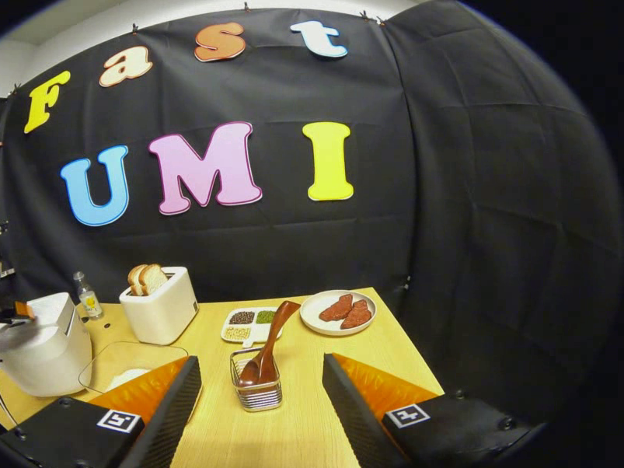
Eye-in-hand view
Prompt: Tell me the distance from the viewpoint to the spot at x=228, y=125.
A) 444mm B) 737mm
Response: B)

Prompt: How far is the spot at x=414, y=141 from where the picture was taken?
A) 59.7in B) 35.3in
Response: B)

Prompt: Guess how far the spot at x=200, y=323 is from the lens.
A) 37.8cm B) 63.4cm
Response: B)

